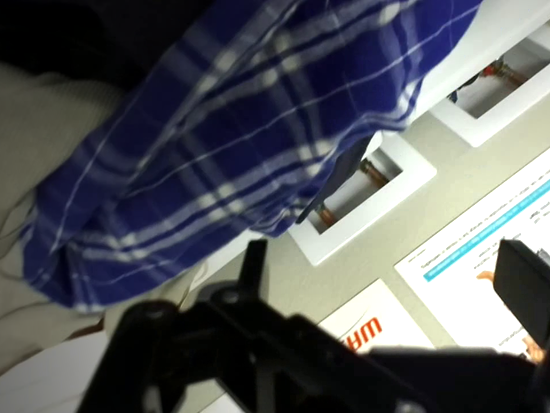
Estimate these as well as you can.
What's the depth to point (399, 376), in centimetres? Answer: Approx. 8.8 centimeters
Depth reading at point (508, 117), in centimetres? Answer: Approx. 68.3 centimeters
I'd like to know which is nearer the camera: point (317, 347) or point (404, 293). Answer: Point (317, 347)
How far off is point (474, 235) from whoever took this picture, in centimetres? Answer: Approx. 64.2 centimeters
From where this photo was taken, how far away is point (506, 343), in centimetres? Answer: Approx. 56.4 centimeters
